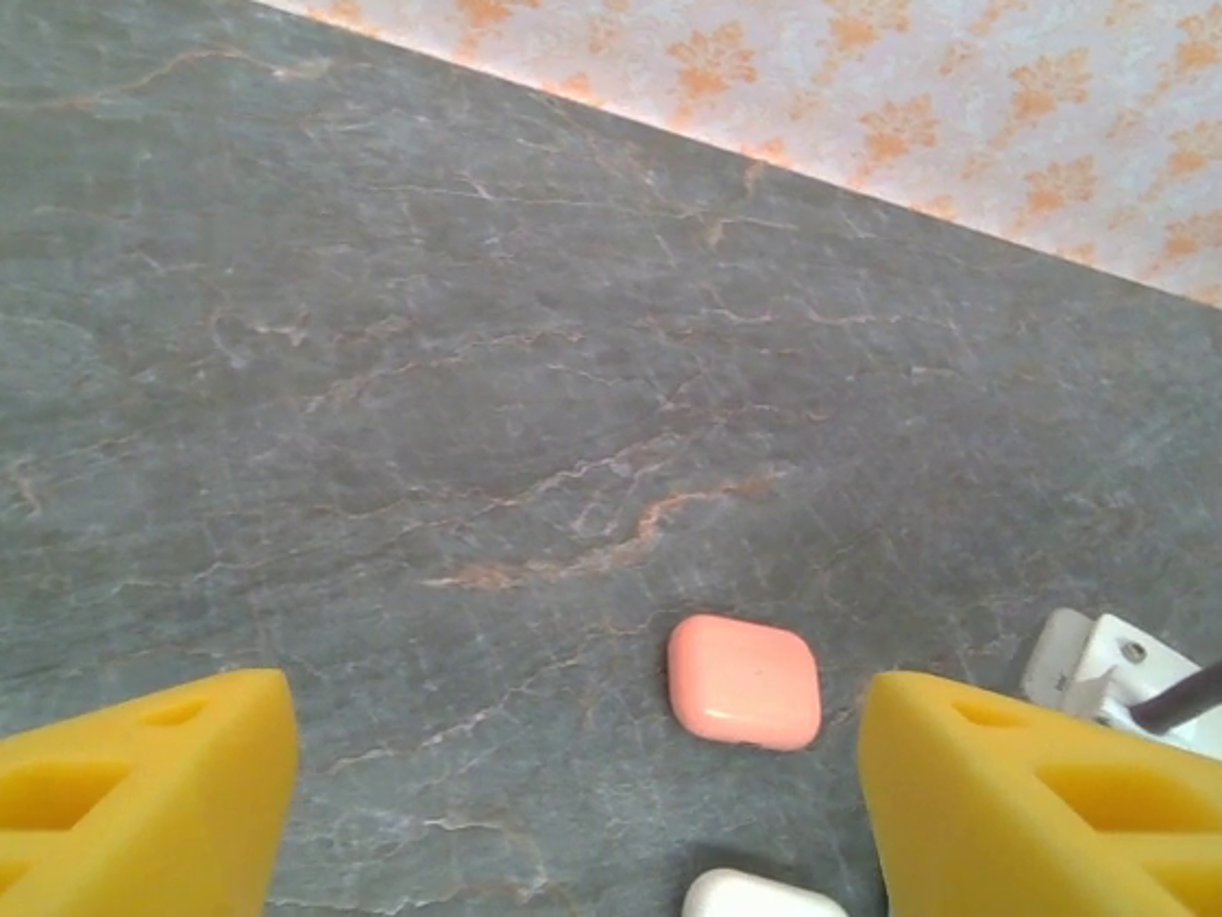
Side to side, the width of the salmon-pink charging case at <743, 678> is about 0.058 m.
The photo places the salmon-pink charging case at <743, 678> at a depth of 0.309 m.
